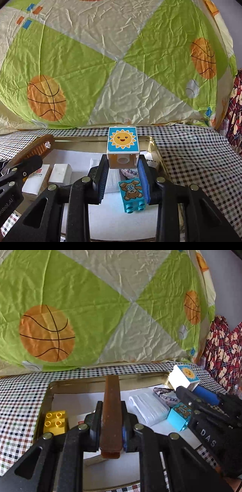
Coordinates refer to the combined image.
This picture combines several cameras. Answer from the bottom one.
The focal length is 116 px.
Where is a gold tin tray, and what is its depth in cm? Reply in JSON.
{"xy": [50, 390], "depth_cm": 20.5}
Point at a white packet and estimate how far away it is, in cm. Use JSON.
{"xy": [147, 409], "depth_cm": 20.0}
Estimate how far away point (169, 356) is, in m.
0.422
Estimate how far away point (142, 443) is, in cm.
6.3
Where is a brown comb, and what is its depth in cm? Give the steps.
Location: (111, 407)
Edge pixels: (102, 417), (122, 417)
Size in pixels = 122 - 102 = 20 px
Physical size: about 1.6 cm
Depth = focal length * physical size / size in pixels = 116 * 1.6 / 20 = 9.3 cm
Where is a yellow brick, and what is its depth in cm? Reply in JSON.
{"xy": [56, 421], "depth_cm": 14.0}
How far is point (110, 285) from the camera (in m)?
0.237
